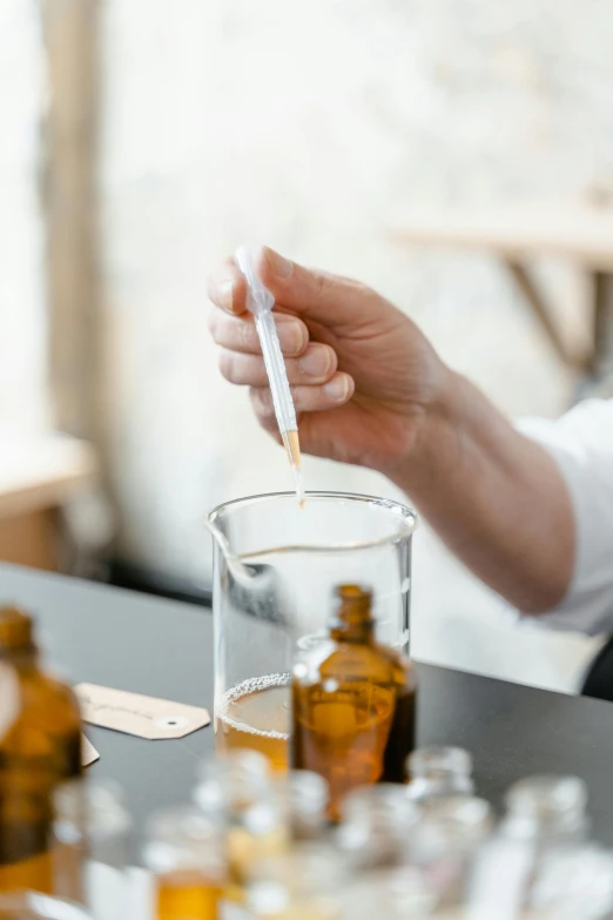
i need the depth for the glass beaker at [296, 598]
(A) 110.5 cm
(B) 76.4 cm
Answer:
(B) 76.4 cm
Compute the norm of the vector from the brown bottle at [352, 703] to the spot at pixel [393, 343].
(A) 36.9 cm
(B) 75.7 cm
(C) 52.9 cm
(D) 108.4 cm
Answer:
(A) 36.9 cm
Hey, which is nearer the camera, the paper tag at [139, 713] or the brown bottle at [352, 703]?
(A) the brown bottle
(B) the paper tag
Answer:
(A) the brown bottle
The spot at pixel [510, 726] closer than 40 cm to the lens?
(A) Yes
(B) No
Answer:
(B) No
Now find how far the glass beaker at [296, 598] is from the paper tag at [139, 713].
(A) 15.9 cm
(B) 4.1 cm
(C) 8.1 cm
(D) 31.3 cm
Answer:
(A) 15.9 cm
